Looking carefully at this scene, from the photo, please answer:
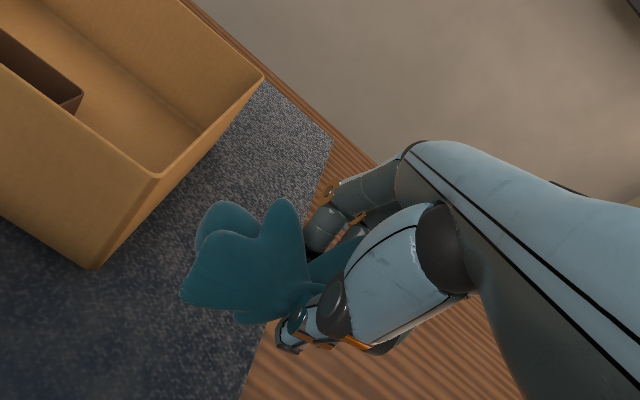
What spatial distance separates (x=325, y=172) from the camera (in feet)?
2.695

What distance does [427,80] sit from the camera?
56.90 inches

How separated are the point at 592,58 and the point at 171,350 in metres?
1.523

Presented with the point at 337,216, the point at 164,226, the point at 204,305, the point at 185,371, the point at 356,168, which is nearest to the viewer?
the point at 204,305

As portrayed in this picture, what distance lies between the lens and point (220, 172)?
587mm

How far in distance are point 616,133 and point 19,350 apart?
68.27 inches

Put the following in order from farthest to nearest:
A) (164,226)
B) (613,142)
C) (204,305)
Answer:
(613,142), (164,226), (204,305)

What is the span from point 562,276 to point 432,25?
1460 millimetres

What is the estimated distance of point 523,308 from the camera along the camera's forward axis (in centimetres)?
6.7

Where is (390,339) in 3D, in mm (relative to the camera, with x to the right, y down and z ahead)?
(23, 46, 133)

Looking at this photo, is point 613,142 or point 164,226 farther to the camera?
point 613,142

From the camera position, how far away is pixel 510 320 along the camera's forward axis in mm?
70

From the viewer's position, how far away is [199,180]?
54.7cm

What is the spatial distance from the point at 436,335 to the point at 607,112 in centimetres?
117.7

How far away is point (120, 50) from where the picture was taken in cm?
56.2

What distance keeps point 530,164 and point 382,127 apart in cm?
57.9

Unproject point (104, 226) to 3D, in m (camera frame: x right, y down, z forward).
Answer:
(-0.178, 0.022, 0.334)

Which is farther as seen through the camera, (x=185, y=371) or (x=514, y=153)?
(x=514, y=153)

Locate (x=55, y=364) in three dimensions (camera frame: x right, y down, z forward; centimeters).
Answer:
(-20.3, 12.6, 30.9)

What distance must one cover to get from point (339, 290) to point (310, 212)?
557 mm

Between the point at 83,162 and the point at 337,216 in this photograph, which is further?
the point at 83,162

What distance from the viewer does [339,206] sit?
0.639ft

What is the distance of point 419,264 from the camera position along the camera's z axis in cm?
10.6
